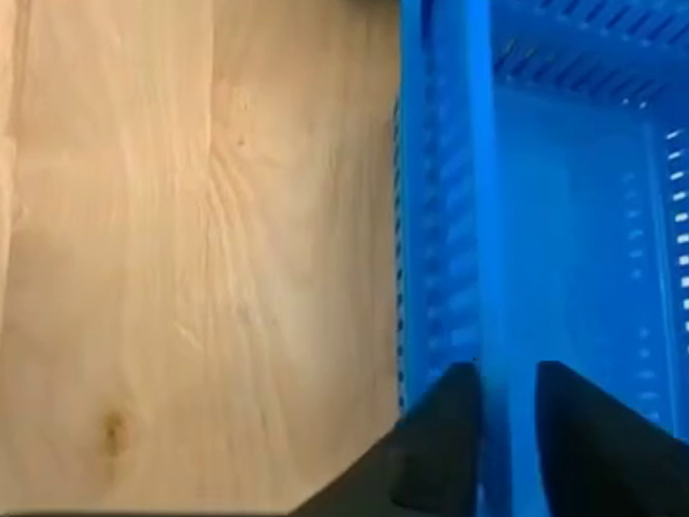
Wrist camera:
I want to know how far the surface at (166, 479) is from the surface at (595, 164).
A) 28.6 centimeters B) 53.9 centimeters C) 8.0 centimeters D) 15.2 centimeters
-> D
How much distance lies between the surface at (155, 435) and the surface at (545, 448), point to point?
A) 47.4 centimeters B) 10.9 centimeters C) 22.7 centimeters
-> B
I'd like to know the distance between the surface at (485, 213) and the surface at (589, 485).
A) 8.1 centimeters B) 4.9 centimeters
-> B
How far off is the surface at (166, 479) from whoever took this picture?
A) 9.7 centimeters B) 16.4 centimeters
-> B
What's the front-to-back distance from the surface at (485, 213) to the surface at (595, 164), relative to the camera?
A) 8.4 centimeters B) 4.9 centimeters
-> A
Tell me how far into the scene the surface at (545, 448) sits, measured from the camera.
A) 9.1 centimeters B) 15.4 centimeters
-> A
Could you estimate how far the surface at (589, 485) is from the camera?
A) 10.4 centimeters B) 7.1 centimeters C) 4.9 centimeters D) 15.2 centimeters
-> B
